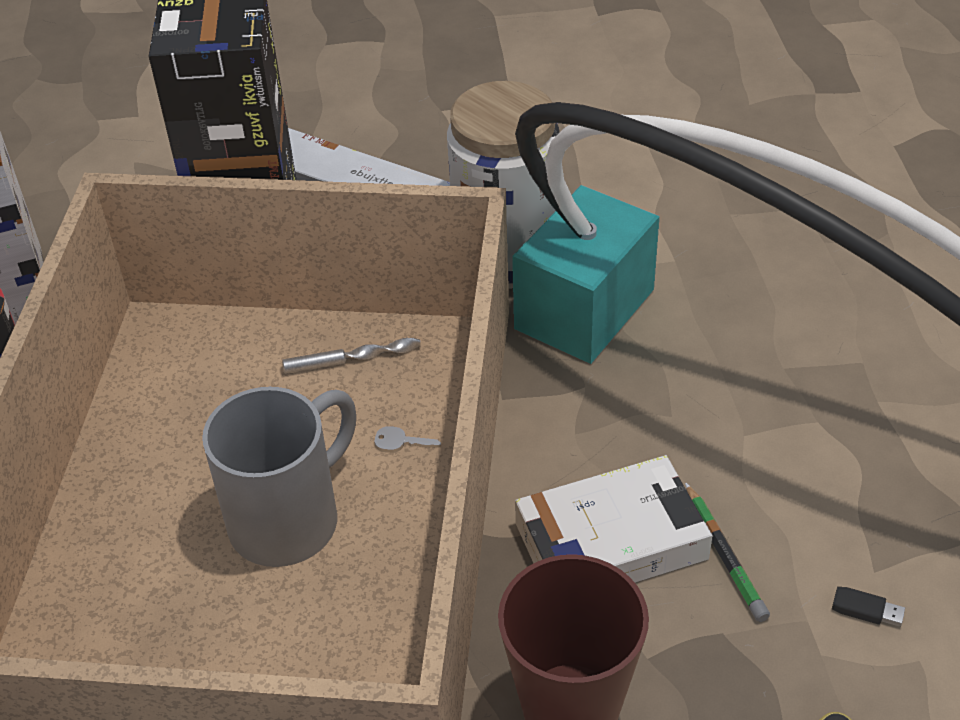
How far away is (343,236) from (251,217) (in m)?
0.07

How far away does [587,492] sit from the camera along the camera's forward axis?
0.91 metres

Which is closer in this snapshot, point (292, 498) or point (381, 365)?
point (292, 498)

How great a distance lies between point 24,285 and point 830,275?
60.4cm

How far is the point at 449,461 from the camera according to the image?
960mm

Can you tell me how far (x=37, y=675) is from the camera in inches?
28.42

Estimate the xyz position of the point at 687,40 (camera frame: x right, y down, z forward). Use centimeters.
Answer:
(19.1, -29.3, 129.7)

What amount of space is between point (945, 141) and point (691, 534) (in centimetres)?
49.2

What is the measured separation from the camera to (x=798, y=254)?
1.09 meters

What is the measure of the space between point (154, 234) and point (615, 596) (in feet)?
1.47

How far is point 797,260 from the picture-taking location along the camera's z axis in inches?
42.91

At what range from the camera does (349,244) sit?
1.01 metres

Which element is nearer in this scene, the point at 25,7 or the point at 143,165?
the point at 143,165

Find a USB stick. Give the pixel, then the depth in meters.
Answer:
(867,607), 0.863 meters

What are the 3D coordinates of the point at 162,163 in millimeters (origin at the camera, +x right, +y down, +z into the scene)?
(-269, -167, 1199)

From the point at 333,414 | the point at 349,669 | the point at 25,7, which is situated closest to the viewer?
the point at 349,669

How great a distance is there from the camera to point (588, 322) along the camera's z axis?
99.1cm

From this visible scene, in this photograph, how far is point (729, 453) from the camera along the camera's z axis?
0.96 meters

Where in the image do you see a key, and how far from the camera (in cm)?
[399,439], 97.1 cm
